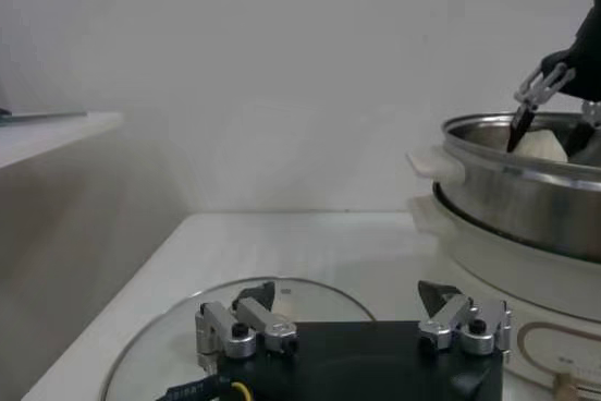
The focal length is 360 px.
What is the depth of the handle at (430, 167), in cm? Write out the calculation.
True size ≈ 4.5 cm
Edge pixels: (414, 170), (460, 162)
Apparent size = √((460 − 414)² + (170 − 162)²) = 47 px
Depth = focal length × true size / apparent size = 360 × 4.5 / 47 = 34.5 cm
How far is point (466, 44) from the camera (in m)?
0.610
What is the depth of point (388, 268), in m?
0.538
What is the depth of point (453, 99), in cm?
64.4
